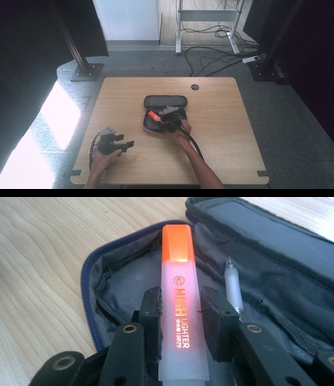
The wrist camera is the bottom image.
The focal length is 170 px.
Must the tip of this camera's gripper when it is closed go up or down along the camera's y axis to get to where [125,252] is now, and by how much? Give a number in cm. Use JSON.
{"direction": "up", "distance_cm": 4.3}

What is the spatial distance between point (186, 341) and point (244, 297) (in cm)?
9.1

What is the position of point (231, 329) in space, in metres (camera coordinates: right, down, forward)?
(0.028, 0.017, 0.075)

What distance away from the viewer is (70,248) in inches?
7.61

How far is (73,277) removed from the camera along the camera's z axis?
17.3 centimetres

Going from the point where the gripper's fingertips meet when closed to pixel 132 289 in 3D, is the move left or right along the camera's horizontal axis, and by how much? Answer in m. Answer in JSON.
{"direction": "left", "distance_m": 0.039}

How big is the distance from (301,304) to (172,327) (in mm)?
114

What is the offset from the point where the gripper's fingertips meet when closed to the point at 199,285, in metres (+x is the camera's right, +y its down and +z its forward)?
(0.022, -0.014, 0.046)

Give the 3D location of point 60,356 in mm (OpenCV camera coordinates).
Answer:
(-37, 23, 59)

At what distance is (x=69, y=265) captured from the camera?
0.180 m

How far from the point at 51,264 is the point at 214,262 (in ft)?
0.563

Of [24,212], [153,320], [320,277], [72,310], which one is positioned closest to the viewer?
[153,320]

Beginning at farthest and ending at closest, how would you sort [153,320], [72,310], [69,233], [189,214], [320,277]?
[69,233] → [189,214] → [72,310] → [320,277] → [153,320]

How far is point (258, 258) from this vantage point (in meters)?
0.148

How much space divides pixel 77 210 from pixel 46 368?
0.235 metres

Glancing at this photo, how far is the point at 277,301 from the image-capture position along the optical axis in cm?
14.6

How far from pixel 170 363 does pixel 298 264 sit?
0.122 meters

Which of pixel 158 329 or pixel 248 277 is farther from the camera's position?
pixel 248 277

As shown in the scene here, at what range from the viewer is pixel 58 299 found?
16.0 centimetres

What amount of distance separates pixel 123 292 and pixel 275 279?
0.130 m

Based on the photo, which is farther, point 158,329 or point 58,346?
point 58,346

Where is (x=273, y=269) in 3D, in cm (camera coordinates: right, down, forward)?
(9.0, -1.9, 14.3)

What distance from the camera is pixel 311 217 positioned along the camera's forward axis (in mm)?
223

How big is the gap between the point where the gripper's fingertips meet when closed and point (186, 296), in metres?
0.017

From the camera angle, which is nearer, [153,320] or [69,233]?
[153,320]

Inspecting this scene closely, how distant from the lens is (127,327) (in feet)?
0.237

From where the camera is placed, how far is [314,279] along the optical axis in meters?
0.125
